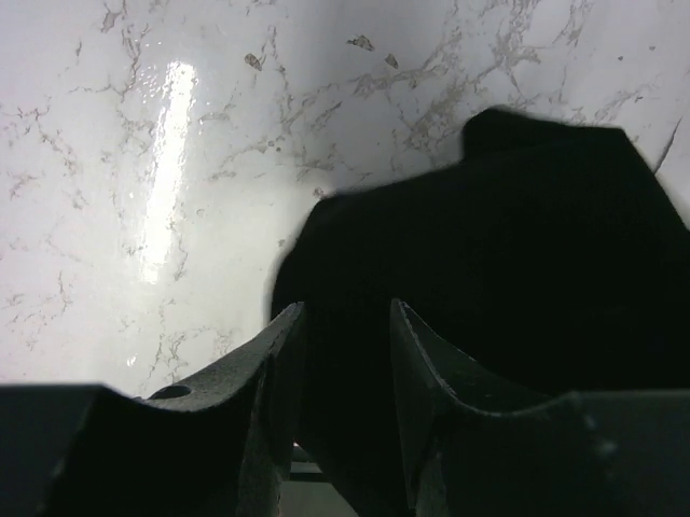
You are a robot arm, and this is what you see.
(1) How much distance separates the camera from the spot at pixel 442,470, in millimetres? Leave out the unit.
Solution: 70
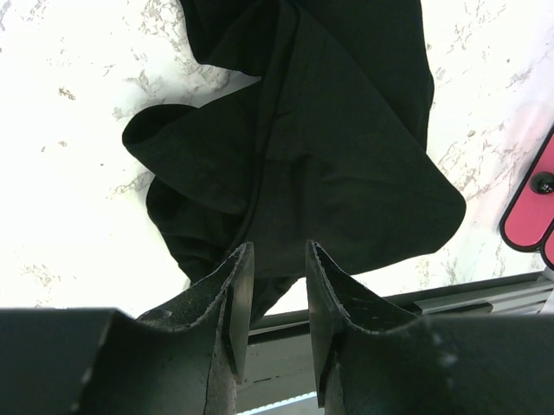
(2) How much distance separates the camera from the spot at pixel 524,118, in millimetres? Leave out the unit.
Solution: 417
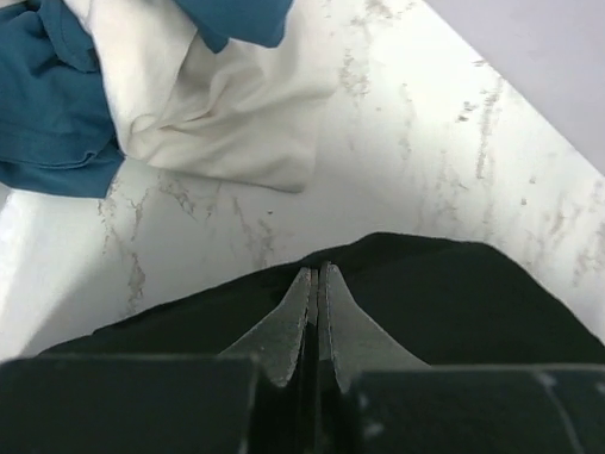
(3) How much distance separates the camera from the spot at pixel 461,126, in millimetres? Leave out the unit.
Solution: 440
